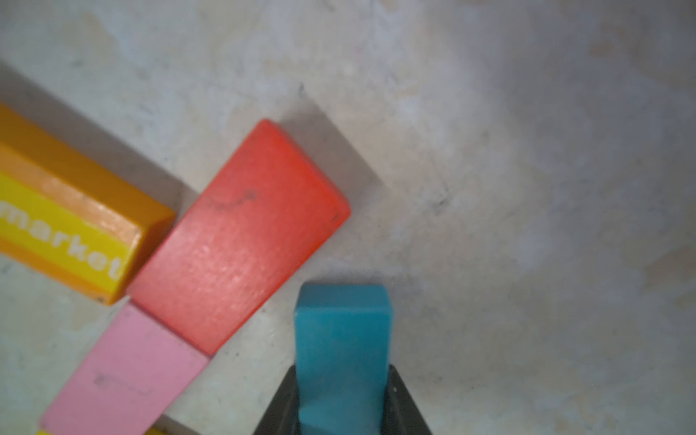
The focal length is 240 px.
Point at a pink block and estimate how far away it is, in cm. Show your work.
Position in the image: (139, 367)
Endpoints: (82, 361), (158, 417)
Span in pixels = sqrt((158 - 82)**2 + (417 - 361)**2) = 94 px
Physical span ~ 2.8 cm
Distance from the camera = focal length * physical span / span in pixels = 240 * 2.8 / 94 = 7.1 cm
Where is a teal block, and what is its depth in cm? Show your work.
Position in the image: (344, 314)
Endpoints: (296, 359), (388, 359)
Span in pixels = 388 - 296 = 92 px
Physical span ~ 2.8 cm
Distance from the camera = focal length * physical span / span in pixels = 240 * 2.8 / 92 = 7.3 cm
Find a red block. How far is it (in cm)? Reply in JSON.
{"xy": [269, 209], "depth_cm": 5.9}
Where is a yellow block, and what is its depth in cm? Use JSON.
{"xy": [83, 227], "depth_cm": 6.1}
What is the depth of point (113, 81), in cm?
6.2
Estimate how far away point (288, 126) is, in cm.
6.7
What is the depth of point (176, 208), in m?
0.073
